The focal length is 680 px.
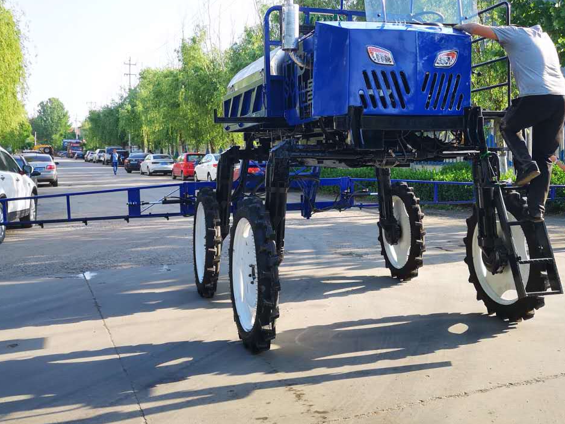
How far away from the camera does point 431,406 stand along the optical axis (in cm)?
419

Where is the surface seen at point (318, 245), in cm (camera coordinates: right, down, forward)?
(60, 56, 1135)

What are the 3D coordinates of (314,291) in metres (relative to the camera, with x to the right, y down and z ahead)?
(0.37, 0.89, 7.65)

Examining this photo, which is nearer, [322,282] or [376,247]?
[322,282]

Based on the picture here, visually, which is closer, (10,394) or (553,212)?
(10,394)

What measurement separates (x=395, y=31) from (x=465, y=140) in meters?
1.15

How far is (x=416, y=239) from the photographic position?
7825 millimetres

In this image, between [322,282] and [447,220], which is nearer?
[322,282]

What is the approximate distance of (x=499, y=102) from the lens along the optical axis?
19.2 m

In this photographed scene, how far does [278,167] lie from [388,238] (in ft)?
8.58

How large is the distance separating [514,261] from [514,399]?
137 centimetres

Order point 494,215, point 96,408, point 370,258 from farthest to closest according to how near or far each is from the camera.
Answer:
point 370,258, point 494,215, point 96,408

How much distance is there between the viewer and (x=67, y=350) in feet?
18.9

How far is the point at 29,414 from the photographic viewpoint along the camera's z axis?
4.41 meters

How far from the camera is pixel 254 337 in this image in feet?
17.4

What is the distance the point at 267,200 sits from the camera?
639 cm

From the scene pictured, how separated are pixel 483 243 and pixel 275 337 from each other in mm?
1958

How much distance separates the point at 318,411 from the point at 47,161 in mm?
35308

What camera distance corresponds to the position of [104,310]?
7.16 m

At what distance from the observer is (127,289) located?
8.20m

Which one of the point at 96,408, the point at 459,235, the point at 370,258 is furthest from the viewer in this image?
the point at 459,235

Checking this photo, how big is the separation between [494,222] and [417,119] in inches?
44.5

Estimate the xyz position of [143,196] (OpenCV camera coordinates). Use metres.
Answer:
(-5.46, -0.62, 27.37)
